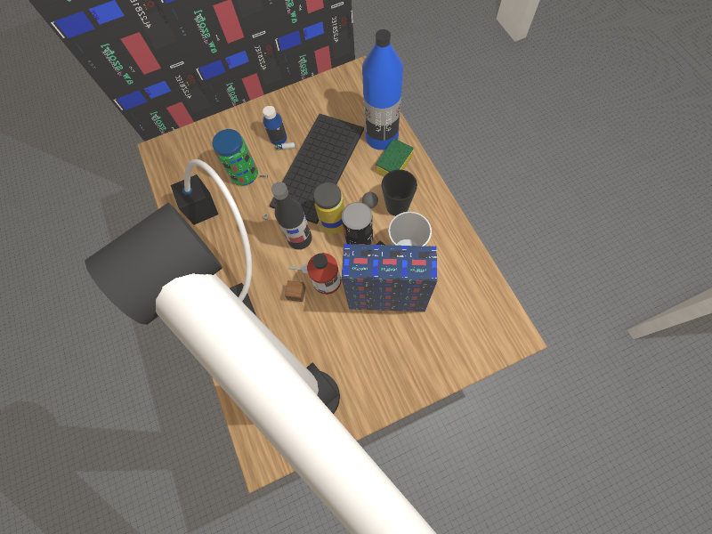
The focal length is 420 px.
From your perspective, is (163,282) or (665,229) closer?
(163,282)

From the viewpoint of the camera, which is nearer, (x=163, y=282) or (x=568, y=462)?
(x=163, y=282)

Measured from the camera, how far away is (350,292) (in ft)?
2.75

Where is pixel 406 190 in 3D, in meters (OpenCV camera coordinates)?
(0.121, -0.185, 1.019)

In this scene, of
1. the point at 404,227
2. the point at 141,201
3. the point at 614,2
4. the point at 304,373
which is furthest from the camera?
the point at 614,2

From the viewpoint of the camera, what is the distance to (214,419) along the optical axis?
158.0 cm

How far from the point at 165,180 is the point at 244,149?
270mm

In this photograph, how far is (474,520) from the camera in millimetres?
1425

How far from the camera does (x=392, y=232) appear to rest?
0.94 metres

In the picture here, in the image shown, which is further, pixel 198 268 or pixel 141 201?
pixel 141 201

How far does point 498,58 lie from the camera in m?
2.12

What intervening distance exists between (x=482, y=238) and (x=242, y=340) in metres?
1.54

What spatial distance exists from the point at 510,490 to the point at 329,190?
48.07 inches

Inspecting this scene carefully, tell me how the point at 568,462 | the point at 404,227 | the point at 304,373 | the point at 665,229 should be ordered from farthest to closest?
1. the point at 665,229
2. the point at 568,462
3. the point at 404,227
4. the point at 304,373

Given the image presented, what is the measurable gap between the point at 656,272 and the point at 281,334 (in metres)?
1.56

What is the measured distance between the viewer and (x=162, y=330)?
1.71 metres

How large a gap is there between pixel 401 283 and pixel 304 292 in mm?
292

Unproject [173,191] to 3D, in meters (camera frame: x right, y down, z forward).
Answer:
(-0.425, -0.176, 0.992)

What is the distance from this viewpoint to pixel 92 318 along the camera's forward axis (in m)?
1.74

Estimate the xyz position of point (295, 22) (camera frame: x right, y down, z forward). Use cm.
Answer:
(-16.5, -67.1, 116.6)

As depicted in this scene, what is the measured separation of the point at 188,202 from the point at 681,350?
1.77 metres

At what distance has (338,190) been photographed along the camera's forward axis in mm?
913

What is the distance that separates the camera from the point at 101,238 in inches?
73.68
